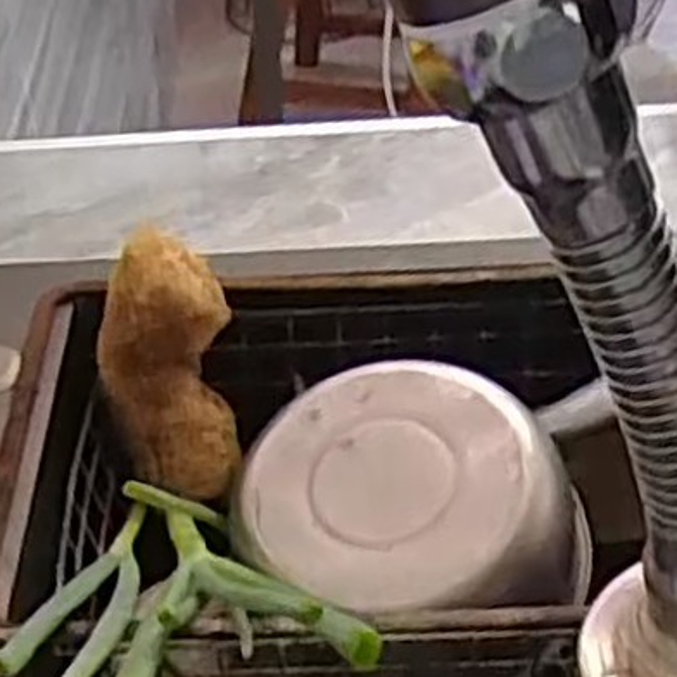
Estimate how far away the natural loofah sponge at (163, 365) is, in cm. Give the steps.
Endpoints: (153, 229), (175, 494)
Physical size ≈ 12.7 cm
Size in the image = √((175 − 153)² + (494 − 229)²) = 266 px
Focal length ≈ 1220 px
Distance = focal length × physical size / size in the image = 1220 × 12.7 / 266 = 58.2 cm
